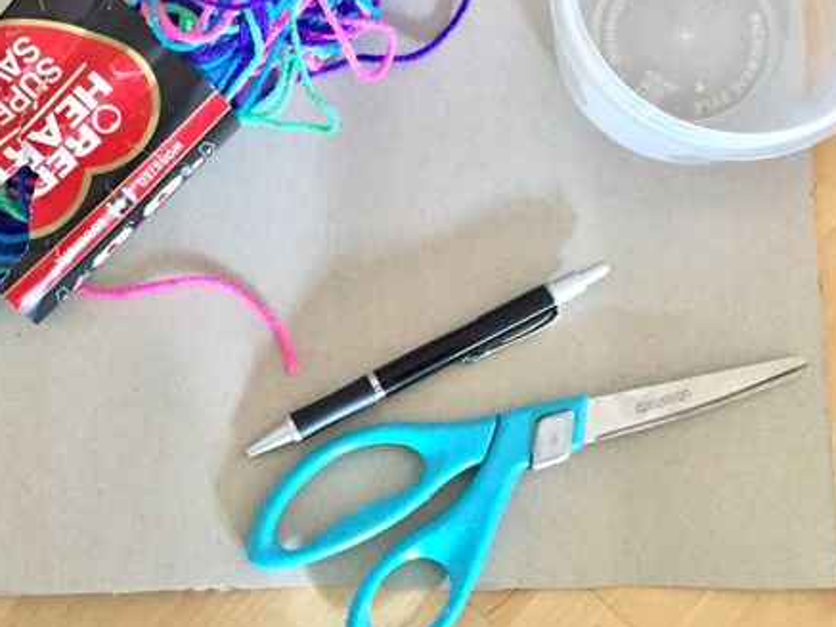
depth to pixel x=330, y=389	0.65 m
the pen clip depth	0.65 m
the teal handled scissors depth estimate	0.63 m
